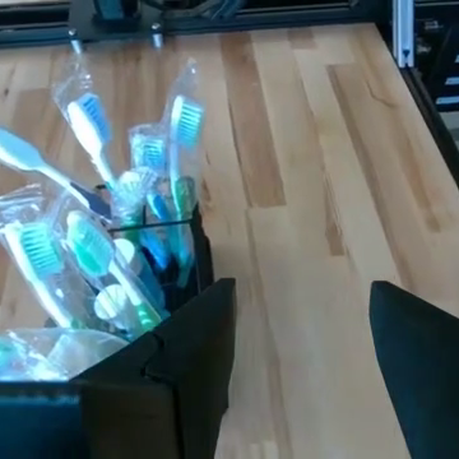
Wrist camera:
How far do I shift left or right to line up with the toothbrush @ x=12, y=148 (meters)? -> Left by 0.145 m
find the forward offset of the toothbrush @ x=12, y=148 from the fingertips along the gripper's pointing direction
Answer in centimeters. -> 12.2 cm
